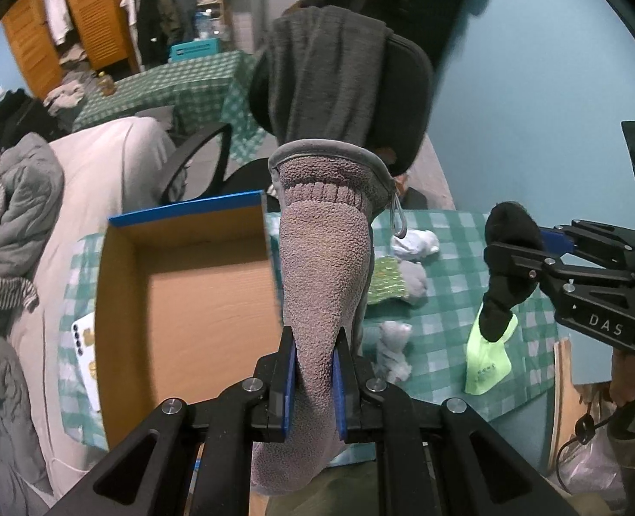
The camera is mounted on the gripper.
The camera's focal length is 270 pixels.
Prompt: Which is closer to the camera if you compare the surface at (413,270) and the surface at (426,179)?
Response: The surface at (413,270).

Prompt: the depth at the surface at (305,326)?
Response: 10.0 centimetres.

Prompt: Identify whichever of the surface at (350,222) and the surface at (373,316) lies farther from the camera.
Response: The surface at (373,316).

